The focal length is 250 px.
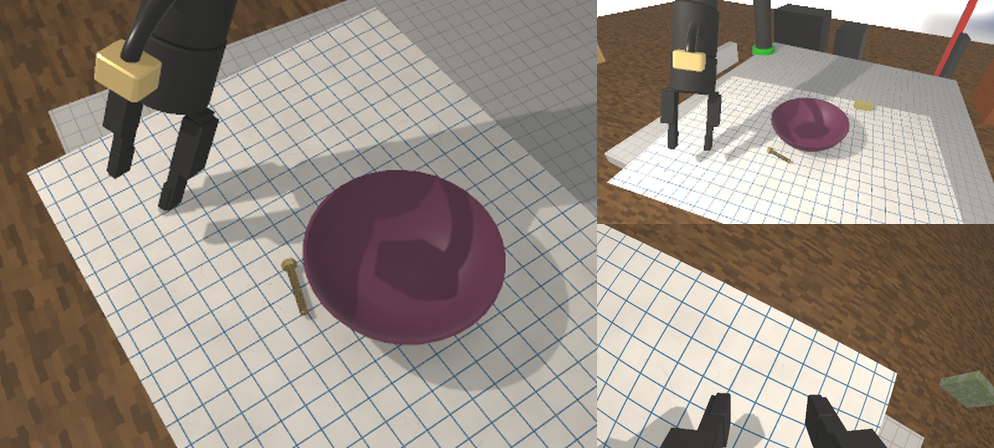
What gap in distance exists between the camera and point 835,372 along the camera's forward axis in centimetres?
22.5

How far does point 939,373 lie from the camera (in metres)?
1.328

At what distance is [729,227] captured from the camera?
1.149m

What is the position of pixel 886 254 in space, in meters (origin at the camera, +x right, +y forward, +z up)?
(0.574, 1.423, 0.486)

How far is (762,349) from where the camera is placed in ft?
0.688

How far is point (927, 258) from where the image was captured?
1555 mm

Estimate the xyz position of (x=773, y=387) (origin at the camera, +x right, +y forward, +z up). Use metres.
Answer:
(-0.018, 0.205, -0.043)

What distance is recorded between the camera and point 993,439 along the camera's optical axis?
1.391 meters

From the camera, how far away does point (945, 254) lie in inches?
65.36

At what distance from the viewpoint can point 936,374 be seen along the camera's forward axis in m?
1.316

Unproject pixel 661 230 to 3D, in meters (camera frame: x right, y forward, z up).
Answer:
(-0.655, 1.036, 0.523)

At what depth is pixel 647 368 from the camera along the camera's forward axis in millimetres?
176
